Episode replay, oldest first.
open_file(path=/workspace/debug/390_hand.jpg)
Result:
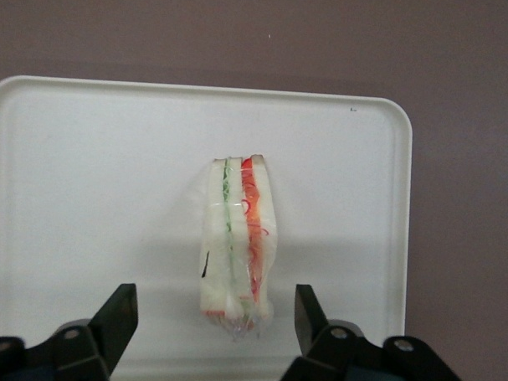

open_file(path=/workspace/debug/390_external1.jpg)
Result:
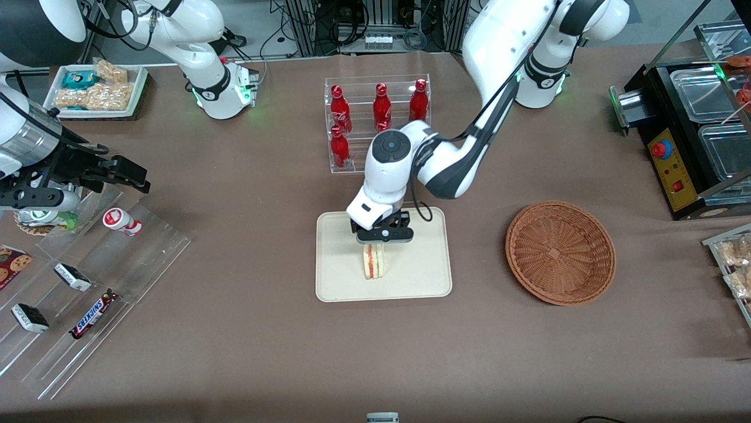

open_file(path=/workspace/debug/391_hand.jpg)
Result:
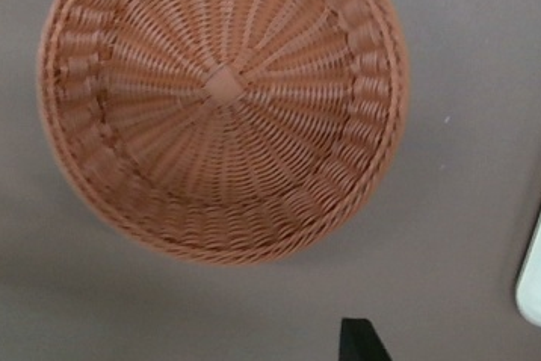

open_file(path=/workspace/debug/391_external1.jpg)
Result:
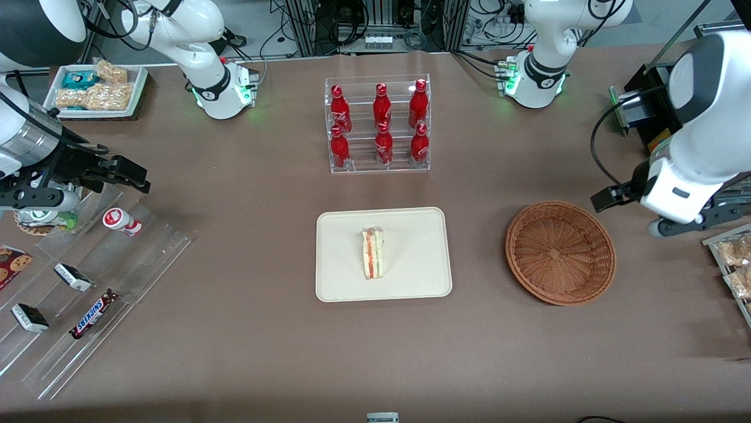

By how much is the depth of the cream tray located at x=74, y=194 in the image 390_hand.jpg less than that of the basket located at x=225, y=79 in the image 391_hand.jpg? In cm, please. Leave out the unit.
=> 22.5
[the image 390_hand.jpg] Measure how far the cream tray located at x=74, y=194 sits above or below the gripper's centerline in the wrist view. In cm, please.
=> up by 2.8
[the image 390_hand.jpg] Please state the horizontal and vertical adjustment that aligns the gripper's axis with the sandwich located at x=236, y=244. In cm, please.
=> right by 0.8 and up by 0.3
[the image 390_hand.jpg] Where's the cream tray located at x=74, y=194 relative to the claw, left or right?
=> left
